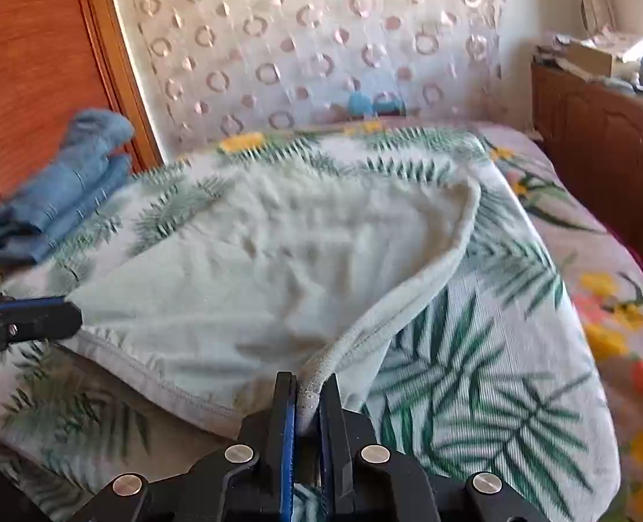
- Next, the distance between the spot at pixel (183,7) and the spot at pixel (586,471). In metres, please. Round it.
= 2.5
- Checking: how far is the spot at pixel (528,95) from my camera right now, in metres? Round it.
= 1.8
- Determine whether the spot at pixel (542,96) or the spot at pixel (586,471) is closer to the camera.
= spot at pixel (586,471)
